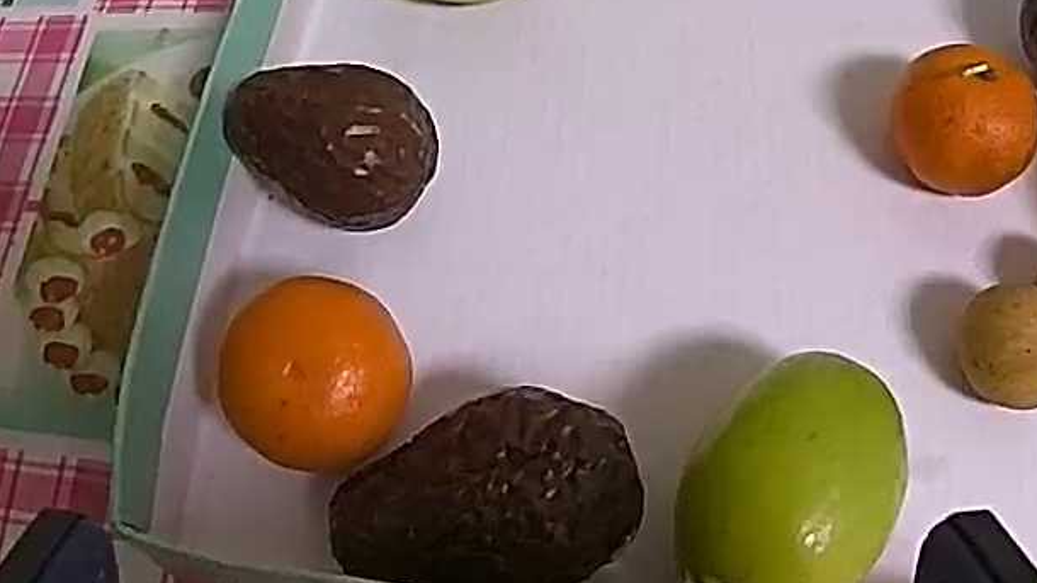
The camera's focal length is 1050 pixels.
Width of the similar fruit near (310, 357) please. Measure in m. 0.04 metres
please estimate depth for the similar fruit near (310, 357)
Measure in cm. 18 centimetres
